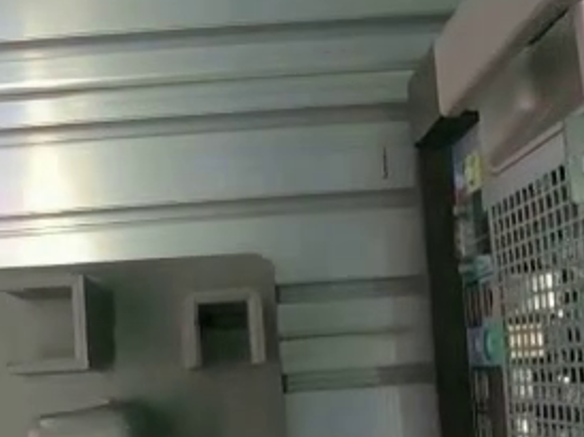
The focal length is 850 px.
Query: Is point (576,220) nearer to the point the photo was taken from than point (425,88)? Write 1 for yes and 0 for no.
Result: 1
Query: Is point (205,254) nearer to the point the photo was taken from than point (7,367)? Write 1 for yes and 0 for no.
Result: 0
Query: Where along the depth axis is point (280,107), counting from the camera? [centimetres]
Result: 39
